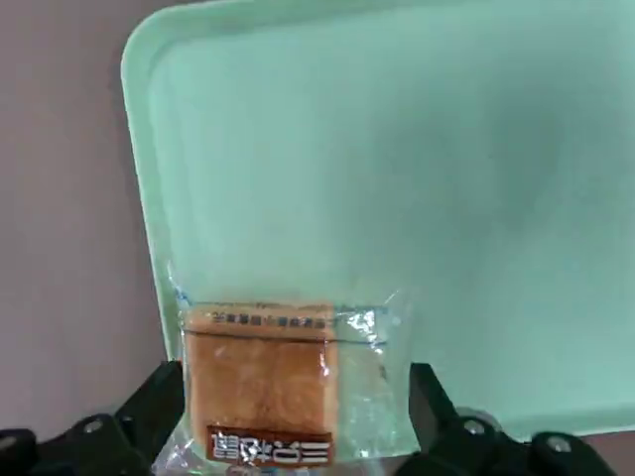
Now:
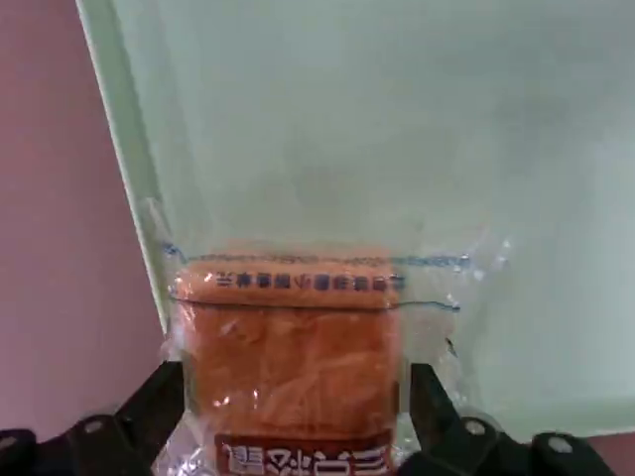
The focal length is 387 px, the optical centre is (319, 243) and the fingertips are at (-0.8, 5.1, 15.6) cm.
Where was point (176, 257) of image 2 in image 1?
[185, 301]
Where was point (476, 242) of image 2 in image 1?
[391, 296]
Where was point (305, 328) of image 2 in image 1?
[272, 352]
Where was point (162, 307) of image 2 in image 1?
[165, 322]
